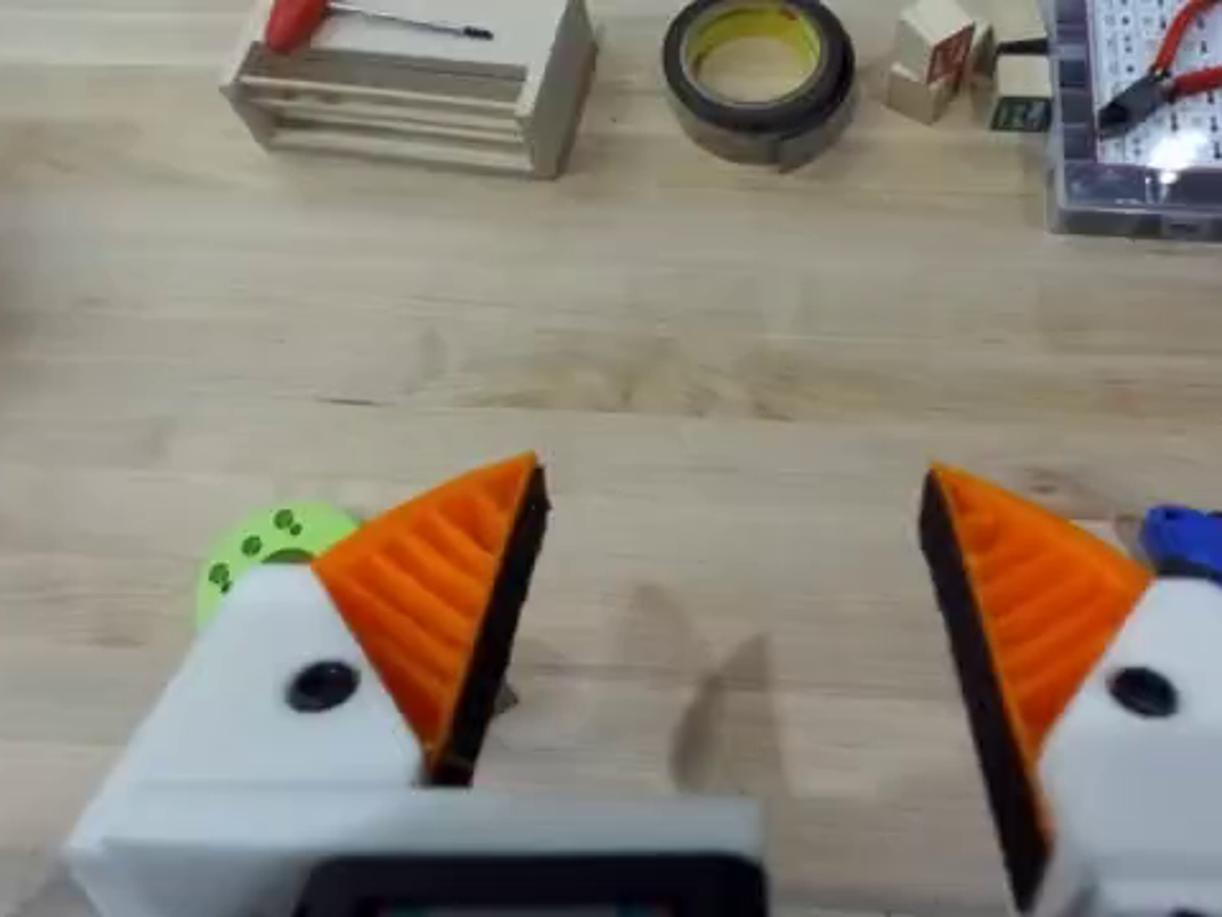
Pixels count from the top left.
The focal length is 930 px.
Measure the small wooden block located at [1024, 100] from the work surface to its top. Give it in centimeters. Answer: 3.0cm
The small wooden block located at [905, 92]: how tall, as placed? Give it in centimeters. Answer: 2.6cm
